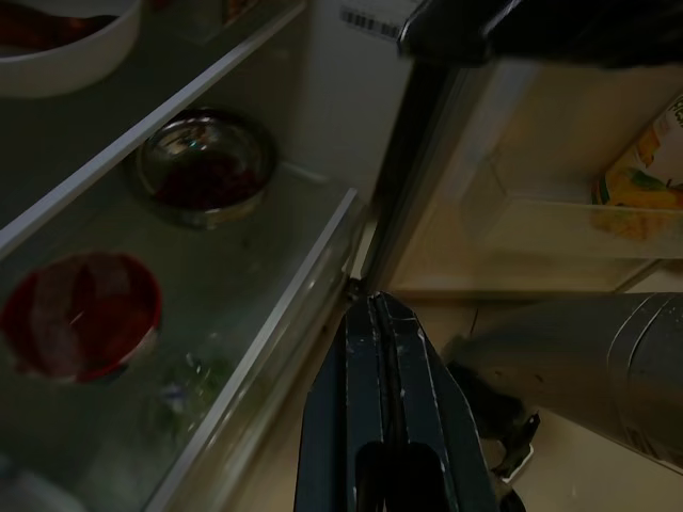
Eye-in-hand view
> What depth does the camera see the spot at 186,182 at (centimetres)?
About 47.7 cm.
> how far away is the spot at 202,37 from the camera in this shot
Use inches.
About 12.9 in.
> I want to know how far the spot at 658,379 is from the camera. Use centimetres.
About 23.7 cm.
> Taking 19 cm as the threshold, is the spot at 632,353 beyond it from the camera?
Yes.
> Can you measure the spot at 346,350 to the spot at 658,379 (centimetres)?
About 24.2 cm.
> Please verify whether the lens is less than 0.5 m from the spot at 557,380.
Yes.
